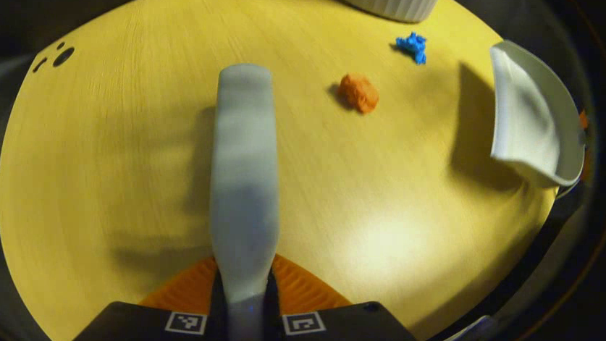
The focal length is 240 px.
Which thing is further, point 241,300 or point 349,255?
point 349,255

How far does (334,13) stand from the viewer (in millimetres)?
264

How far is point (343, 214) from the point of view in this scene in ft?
0.608

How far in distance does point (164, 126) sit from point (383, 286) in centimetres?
26.1

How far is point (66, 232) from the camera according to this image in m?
0.131

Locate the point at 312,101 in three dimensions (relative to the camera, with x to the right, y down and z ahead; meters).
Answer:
(0.011, -0.073, 0.212)

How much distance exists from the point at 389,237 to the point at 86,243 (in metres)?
0.275

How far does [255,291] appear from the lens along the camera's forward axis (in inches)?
4.04

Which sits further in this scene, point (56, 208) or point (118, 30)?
point (118, 30)

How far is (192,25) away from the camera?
23.2cm

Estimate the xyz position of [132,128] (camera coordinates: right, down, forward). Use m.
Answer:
(-0.166, -0.046, 0.179)

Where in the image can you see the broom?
[242, 176]

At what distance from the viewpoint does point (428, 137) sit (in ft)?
0.724

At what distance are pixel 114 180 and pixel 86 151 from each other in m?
0.059

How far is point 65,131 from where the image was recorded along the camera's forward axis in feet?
0.525

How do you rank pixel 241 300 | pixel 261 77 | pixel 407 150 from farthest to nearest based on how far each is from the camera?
pixel 407 150, pixel 261 77, pixel 241 300

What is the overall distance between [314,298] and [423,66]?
1.012 ft

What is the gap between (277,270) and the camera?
0.398 feet
